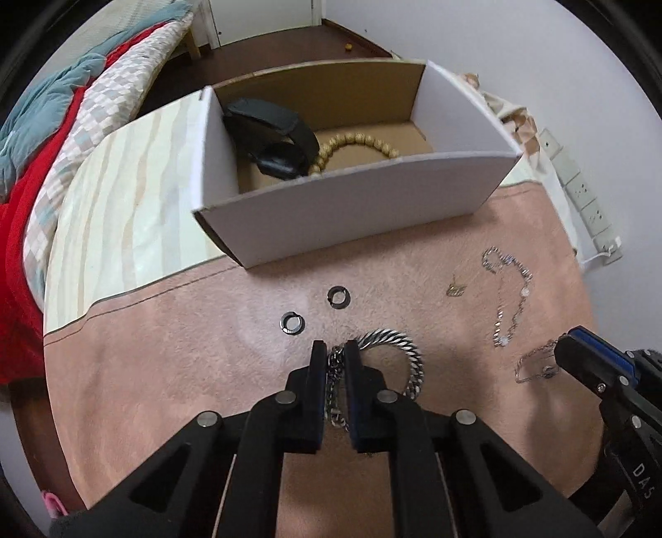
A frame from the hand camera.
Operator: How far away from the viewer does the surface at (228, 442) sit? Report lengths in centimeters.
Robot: Approx. 6.3 cm.
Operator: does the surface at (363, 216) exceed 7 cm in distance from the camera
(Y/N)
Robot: Y.
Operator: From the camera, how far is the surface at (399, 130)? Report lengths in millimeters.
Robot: Approx. 201 mm.
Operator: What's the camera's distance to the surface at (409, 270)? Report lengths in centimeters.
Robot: Approx. 16.0 cm.
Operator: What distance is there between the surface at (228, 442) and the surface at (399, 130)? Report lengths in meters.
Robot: Approx. 0.254 m.
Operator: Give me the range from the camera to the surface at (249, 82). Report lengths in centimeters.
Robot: Approx. 13.4 cm.
